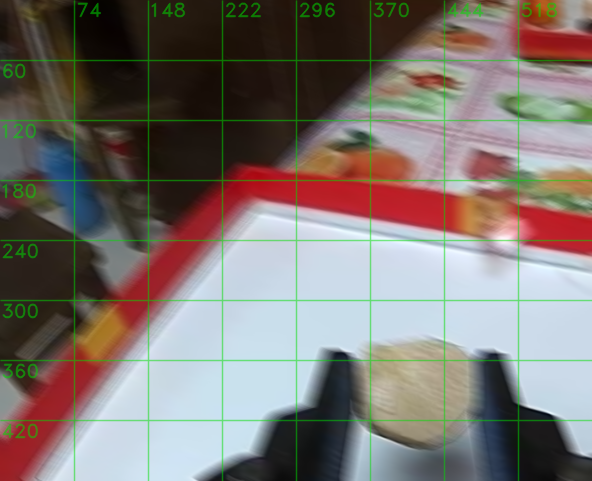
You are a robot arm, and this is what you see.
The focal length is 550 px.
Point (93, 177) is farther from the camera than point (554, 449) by 1662 millimeters.
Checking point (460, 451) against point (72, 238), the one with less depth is point (460, 451).
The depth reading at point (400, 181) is 314 millimeters.
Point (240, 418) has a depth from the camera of 202 millimeters.
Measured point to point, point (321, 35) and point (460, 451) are 1411 millimeters apart.
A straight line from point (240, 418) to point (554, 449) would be 145 millimeters long.
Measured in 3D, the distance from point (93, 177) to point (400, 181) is 1618 millimeters.
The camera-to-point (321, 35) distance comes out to 1432 millimeters.
